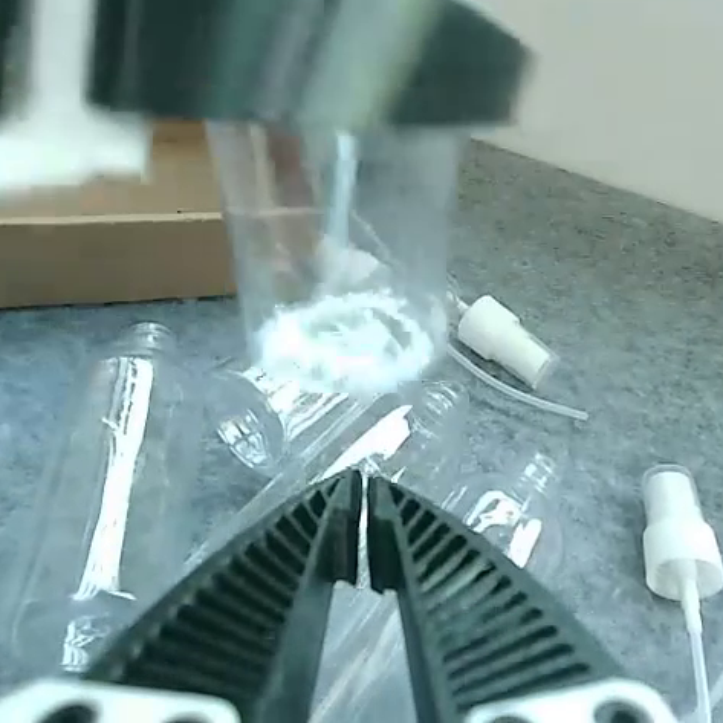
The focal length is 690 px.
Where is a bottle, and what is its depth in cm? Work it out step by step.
Location: (107, 538)
Edges: (45, 478), (190, 535)
Size in the image = sqrt((190 - 45)^2 + (535 - 478)^2) = 156 px
Real size ≈ 5.2 cm
Distance from the camera = focal length * real size / size in the image = 690 * 5.2 / 156 = 23.0 cm
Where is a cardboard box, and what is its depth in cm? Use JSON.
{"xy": [103, 240], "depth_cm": 26.3}
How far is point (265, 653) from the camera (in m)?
0.09
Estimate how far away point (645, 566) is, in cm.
22.0
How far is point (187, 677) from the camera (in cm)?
7.9
